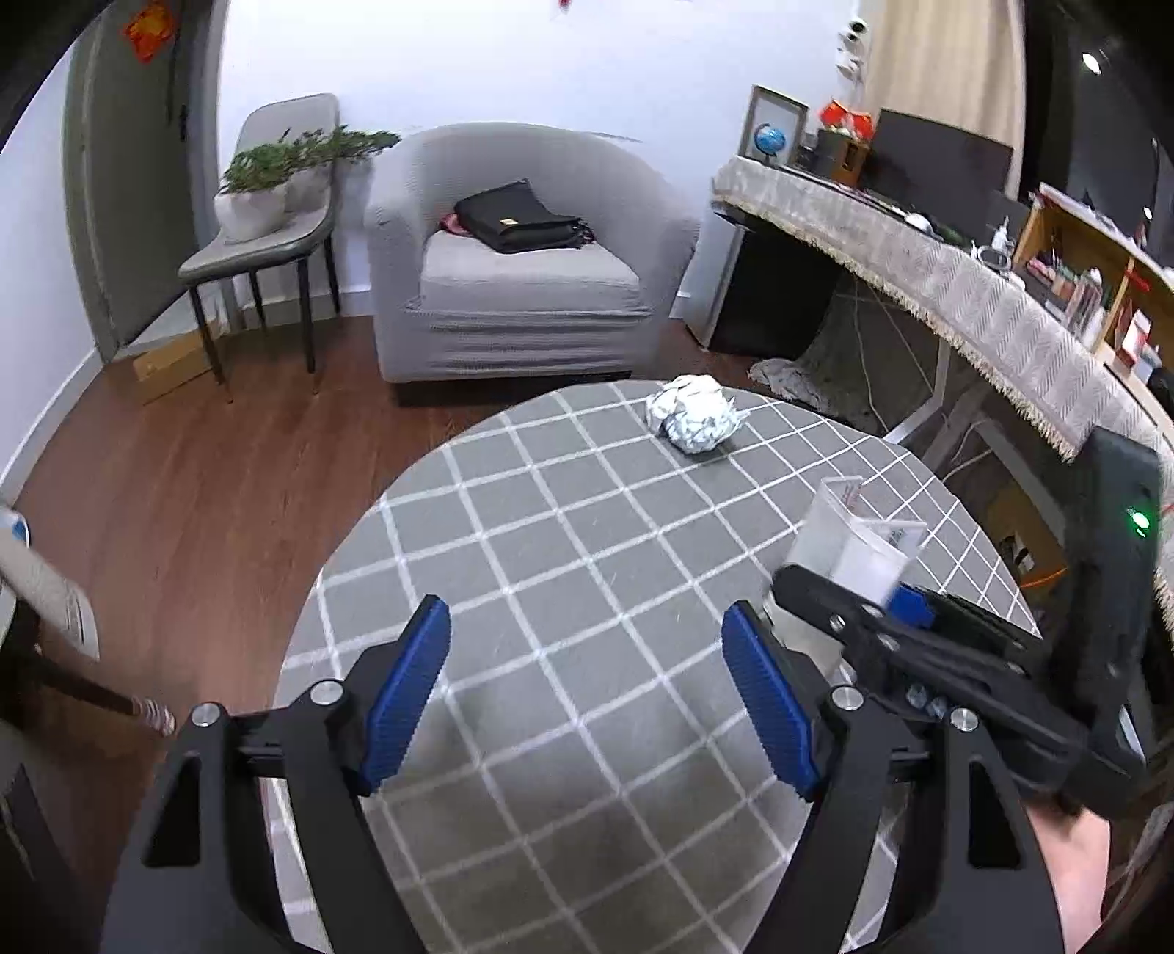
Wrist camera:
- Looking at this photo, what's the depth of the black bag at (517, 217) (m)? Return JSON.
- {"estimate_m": 0.985}
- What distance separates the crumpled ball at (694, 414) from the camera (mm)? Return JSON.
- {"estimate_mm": 261}
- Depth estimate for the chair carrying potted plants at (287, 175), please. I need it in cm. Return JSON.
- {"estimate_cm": 74.9}
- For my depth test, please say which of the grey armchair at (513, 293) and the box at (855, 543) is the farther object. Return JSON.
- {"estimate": "grey armchair"}
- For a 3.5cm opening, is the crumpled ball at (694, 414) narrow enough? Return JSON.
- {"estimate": false}
